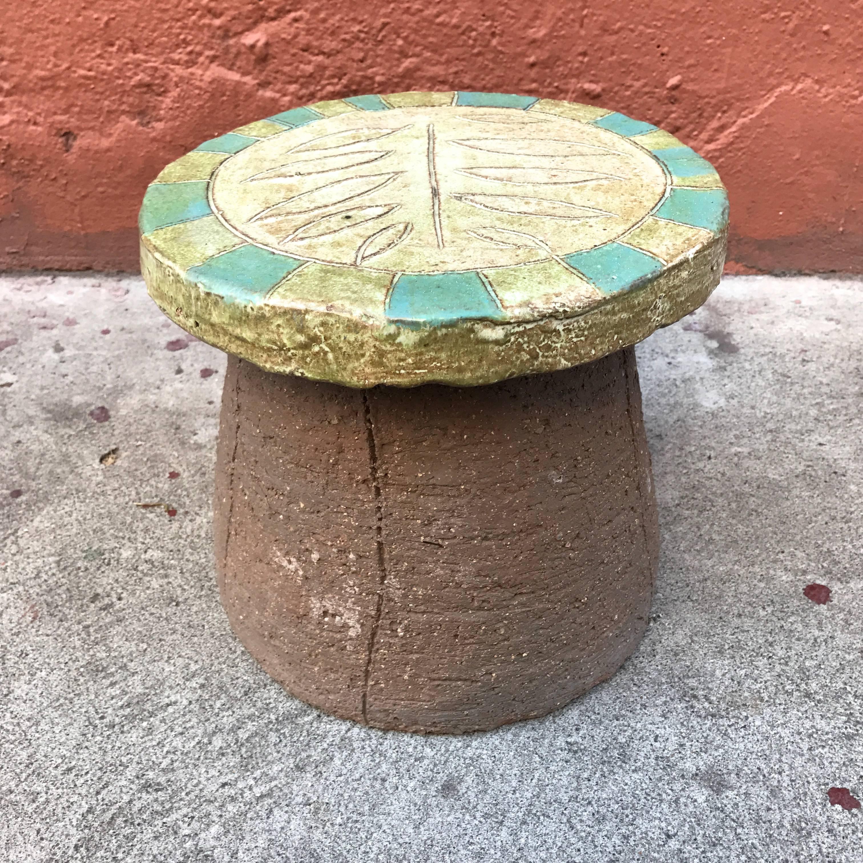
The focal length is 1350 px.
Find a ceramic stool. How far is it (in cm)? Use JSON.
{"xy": [433, 389], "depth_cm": 79.2}
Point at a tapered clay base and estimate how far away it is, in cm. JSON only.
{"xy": [437, 541], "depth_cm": 83.7}
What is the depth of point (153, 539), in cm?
107.7
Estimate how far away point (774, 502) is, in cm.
109.9
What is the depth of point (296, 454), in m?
0.842
